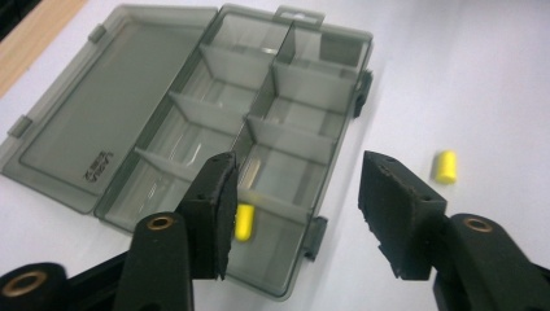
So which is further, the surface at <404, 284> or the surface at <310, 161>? the surface at <310, 161>
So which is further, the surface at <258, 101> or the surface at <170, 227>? the surface at <258, 101>
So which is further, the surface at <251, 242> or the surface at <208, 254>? the surface at <251, 242>
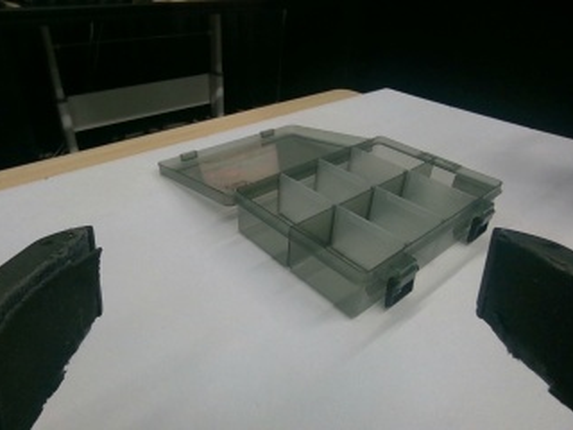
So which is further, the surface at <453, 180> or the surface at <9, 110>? the surface at <9, 110>
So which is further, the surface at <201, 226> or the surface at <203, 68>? the surface at <203, 68>
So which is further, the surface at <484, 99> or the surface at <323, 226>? the surface at <484, 99>
